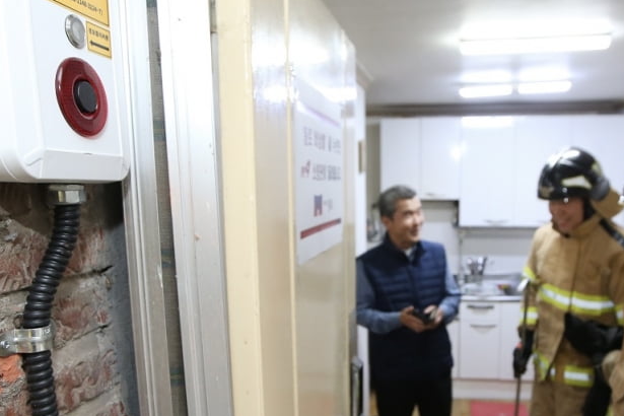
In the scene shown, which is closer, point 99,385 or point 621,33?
point 99,385

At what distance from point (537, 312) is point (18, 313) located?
2.09 meters

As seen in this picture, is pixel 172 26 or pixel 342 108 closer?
pixel 172 26

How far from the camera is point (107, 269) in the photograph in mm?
640

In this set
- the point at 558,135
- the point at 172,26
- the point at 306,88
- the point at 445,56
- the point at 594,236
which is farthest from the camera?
the point at 558,135

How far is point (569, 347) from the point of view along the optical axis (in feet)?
6.22

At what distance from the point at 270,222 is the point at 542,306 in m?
1.79

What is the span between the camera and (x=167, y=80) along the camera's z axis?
1.91 ft

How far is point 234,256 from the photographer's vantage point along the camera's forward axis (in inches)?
23.9

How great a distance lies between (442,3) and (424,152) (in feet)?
7.59

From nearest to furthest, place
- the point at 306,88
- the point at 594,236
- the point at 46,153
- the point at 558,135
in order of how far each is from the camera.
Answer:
1. the point at 46,153
2. the point at 306,88
3. the point at 594,236
4. the point at 558,135

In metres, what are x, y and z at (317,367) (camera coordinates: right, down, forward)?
(0.01, 0.29, 0.90)

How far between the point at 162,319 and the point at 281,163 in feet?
0.83

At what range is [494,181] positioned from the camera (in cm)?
387

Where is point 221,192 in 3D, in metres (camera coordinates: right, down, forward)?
(-0.10, -0.01, 0.60)

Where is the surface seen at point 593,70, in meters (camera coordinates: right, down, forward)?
(1.56, -0.76, 2.67)

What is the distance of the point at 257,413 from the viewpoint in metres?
0.61

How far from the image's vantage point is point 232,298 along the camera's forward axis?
61 centimetres

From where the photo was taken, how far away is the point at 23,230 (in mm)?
532

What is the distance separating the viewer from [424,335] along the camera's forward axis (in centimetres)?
222

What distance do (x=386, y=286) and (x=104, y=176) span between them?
71.0 inches

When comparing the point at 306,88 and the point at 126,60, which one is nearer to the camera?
the point at 126,60

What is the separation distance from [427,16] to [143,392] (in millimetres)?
1677
